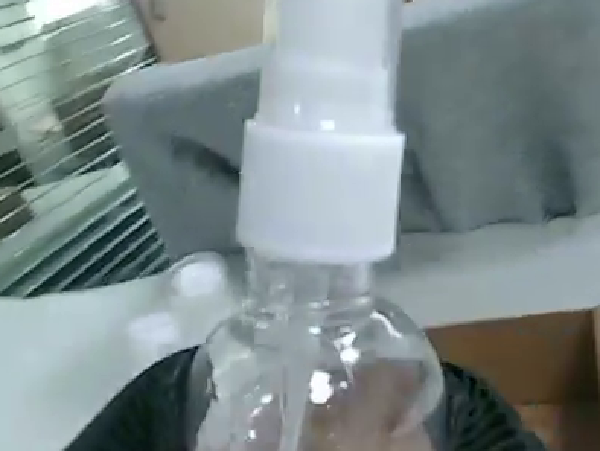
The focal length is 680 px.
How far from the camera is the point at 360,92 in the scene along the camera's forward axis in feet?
0.313

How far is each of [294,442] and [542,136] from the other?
35.4cm

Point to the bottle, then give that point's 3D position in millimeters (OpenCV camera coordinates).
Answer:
(314, 380), at (2, 23, 103)

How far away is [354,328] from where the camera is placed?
0.342 ft

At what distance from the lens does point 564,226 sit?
18.41 inches

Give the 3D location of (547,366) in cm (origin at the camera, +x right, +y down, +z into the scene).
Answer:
(11.7, 6.6, 31.5)

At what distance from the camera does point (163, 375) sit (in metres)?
0.120

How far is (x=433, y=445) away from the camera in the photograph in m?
0.110

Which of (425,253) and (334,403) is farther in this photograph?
(425,253)

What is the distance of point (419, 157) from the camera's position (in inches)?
17.74

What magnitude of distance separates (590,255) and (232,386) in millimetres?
371

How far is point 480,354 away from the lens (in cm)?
32.1

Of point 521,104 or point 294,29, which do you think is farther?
point 521,104

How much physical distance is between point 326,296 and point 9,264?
87.0cm

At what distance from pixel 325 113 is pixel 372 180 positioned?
0.011 m

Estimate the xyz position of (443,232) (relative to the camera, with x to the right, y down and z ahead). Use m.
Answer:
(0.112, 0.005, 0.527)

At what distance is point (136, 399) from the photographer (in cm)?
11.3
